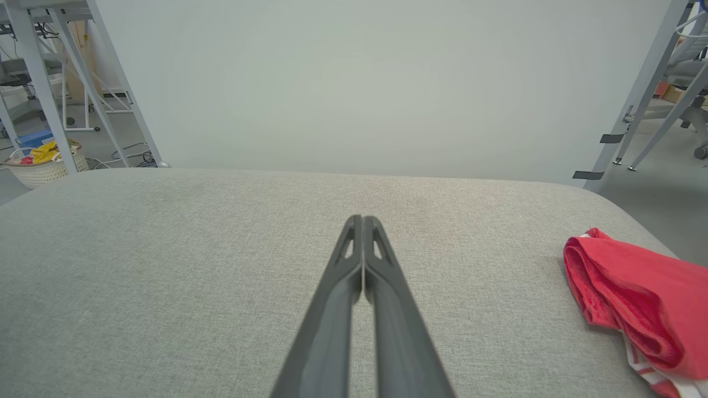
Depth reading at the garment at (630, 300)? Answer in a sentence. The estimated depth of the garment at (630, 300) from the camera is 8.8 inches.
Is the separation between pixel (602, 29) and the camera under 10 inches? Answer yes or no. No.
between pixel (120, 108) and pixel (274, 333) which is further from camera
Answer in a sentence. Comparing how far pixel (120, 108) and pixel (274, 333) are from the camera, the farther is pixel (120, 108).
